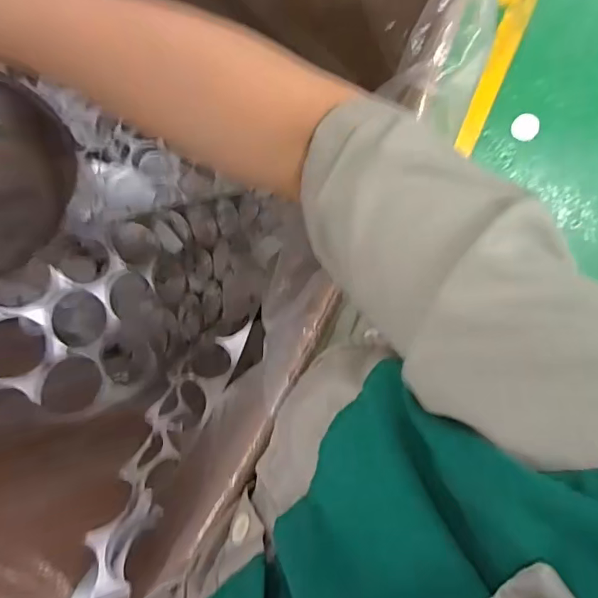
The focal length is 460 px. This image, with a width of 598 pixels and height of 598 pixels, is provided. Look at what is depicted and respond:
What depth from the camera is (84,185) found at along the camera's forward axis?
0.731 meters

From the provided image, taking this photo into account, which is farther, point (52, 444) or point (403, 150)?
point (52, 444)

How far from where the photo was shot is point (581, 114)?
972mm

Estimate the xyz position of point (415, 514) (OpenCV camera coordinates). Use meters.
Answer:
(0.041, 0.074, 0.158)

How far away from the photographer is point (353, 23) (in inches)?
16.54

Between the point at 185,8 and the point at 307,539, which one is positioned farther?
the point at 185,8

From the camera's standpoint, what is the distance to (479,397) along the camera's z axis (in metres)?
0.139

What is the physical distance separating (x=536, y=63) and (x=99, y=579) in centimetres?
115.8

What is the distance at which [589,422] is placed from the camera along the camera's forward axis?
0.395ft

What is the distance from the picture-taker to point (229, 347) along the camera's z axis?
0.496 metres

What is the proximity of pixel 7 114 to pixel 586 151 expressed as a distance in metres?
1.133

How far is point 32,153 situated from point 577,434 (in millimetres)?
373

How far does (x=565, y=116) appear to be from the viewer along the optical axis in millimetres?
980

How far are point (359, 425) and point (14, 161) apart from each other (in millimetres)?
306

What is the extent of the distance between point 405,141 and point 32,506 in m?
0.438

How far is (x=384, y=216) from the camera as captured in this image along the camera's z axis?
0.632 ft

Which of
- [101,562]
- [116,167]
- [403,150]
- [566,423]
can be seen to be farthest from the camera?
[116,167]

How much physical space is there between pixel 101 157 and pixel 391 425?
68.8cm

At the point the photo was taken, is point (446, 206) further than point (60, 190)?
No

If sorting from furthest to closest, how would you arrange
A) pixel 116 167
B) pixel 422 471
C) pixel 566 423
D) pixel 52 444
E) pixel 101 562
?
pixel 116 167, pixel 52 444, pixel 101 562, pixel 422 471, pixel 566 423

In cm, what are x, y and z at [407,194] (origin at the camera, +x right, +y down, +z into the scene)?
(4.8, -4.5, 19.1)

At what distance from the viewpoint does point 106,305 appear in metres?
0.459

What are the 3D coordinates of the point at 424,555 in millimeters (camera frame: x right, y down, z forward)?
(42, 83, 151)
